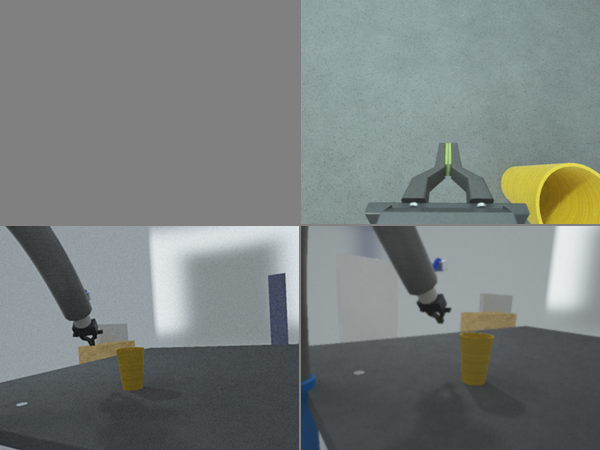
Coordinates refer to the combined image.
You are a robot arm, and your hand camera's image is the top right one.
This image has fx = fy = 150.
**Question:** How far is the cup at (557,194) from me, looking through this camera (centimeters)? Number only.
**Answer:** 20.1

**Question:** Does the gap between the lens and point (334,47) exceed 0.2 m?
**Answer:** yes

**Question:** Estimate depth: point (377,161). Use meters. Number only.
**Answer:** 0.242

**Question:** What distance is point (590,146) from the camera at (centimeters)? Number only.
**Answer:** 27.0

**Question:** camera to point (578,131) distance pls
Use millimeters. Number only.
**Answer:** 276

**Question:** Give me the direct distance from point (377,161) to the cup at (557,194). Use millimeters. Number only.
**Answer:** 261

